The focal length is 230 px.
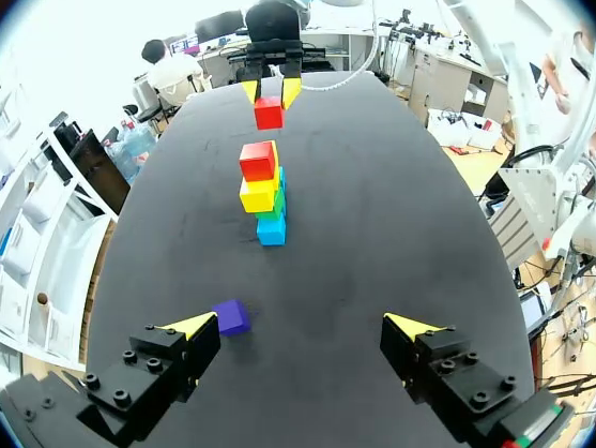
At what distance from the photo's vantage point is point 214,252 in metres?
0.292

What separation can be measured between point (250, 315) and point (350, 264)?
133mm

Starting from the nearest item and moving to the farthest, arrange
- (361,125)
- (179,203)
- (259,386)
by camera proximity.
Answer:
(259,386), (179,203), (361,125)

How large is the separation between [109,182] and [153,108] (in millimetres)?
1003

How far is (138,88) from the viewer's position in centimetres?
186.3

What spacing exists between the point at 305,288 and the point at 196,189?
0.860ft

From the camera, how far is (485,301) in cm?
20.9

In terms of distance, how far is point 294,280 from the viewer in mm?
260

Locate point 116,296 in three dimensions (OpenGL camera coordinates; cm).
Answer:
(-29.0, -11.0, -25.8)

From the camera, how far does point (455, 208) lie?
0.299 metres

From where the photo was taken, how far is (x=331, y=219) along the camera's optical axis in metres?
0.306

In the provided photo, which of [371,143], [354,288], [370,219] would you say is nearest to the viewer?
[354,288]

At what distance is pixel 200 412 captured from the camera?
6.64 inches

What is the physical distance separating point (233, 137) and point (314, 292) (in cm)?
37.2

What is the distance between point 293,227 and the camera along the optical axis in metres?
0.303

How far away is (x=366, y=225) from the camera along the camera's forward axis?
0.969 feet

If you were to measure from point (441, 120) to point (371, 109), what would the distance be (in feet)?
5.203

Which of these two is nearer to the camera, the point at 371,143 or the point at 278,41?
the point at 278,41

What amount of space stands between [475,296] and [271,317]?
10.40 inches

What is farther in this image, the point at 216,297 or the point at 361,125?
the point at 361,125

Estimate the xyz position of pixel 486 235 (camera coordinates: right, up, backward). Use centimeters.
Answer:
(29.8, -1.4, -26.5)

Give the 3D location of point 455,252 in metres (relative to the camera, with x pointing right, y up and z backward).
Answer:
(0.219, -0.037, -0.257)

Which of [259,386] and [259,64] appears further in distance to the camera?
[259,64]
